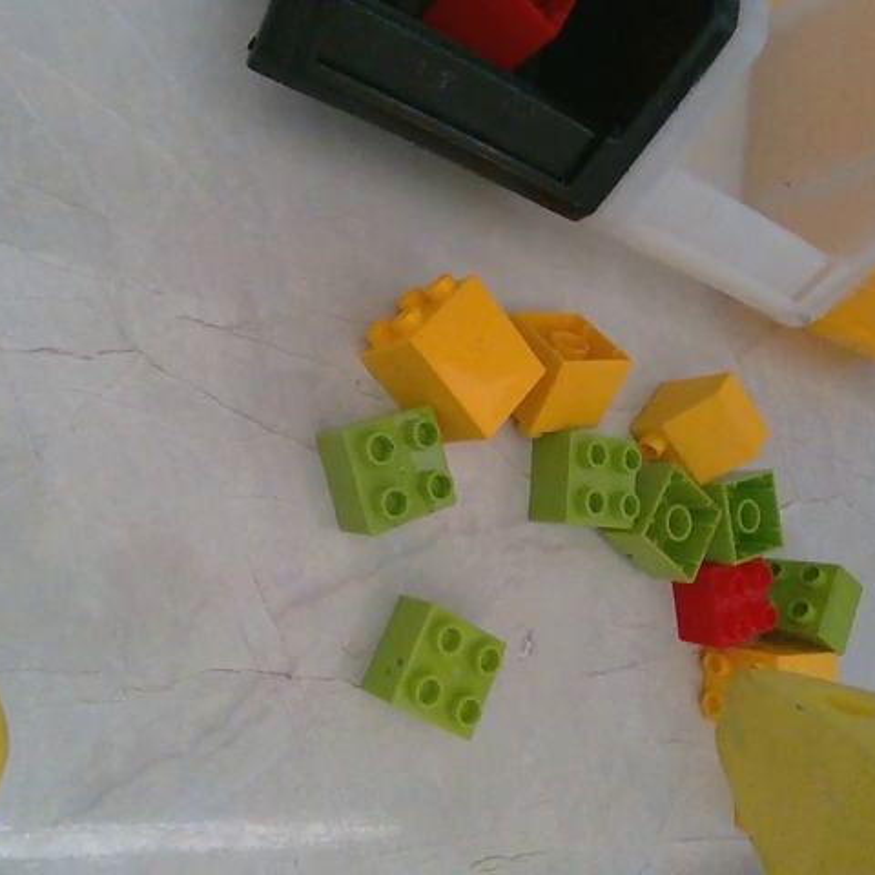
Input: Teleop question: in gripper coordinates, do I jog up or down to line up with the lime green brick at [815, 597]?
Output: down
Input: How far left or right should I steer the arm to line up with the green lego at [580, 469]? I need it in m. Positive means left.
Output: -0.076
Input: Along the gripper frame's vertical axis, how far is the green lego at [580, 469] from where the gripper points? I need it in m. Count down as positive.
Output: 0.042
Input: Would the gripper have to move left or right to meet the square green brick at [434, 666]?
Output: right
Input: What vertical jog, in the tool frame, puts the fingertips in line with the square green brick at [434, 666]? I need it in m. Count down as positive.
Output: 0.080
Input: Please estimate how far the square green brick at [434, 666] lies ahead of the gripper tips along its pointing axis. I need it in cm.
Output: 9.2
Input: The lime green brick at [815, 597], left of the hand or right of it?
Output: right
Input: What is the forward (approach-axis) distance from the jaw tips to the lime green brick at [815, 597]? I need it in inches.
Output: 6.3
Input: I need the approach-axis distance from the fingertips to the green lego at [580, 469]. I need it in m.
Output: 0.144
